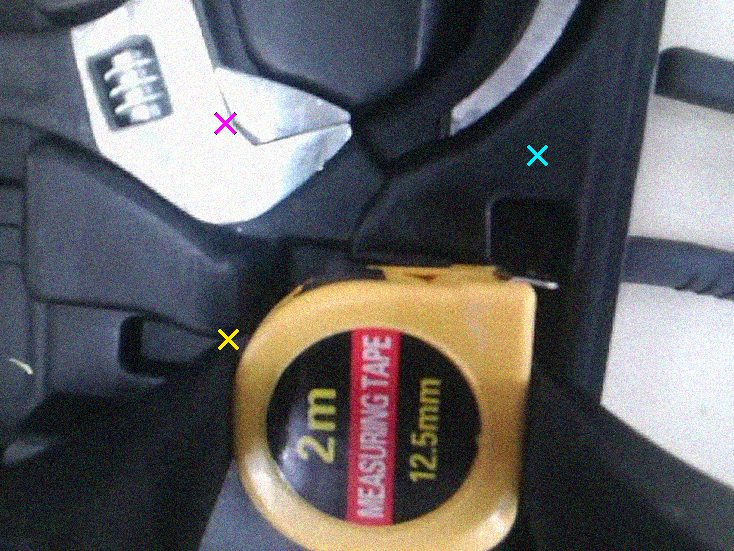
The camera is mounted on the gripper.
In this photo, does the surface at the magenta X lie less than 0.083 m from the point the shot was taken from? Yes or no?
No
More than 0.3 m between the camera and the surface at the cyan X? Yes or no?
No
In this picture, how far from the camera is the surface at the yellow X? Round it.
0.13 m
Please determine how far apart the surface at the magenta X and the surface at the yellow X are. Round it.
0.05 m
